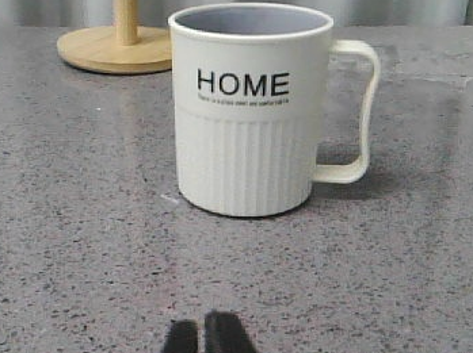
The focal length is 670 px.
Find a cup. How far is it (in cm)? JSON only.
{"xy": [254, 110], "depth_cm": 31.9}
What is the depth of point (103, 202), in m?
0.37
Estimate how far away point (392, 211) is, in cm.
35.9
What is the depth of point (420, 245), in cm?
32.7
